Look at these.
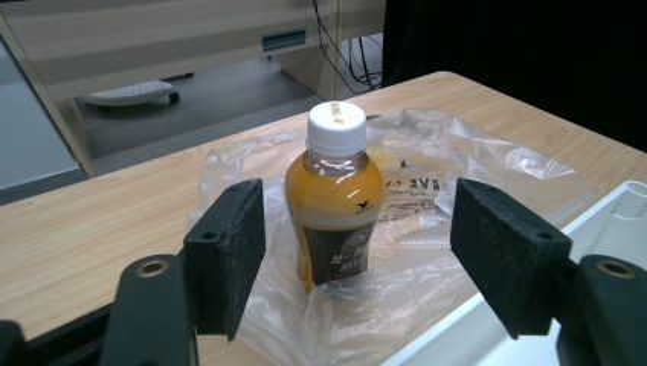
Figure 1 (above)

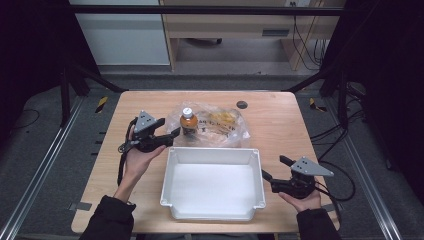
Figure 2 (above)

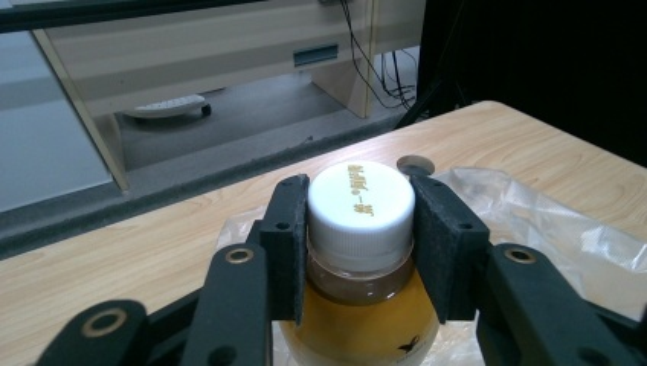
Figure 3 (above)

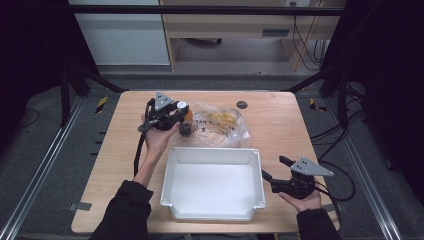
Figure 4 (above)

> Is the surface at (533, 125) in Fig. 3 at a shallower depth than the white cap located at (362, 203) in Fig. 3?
No
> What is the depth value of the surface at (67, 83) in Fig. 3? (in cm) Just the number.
103.6
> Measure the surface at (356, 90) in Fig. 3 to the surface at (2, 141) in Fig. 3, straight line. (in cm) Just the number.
139.5
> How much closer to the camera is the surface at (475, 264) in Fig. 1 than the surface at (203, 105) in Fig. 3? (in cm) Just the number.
165.6
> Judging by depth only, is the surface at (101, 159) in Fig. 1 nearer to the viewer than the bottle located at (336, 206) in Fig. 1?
No
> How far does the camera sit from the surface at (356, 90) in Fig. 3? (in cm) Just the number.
170.9
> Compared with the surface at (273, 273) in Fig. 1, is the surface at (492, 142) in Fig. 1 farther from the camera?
Yes
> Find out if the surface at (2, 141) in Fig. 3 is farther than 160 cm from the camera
No
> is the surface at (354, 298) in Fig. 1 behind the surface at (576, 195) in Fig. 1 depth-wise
No
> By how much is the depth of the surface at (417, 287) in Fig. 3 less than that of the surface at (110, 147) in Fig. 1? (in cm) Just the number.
136.2
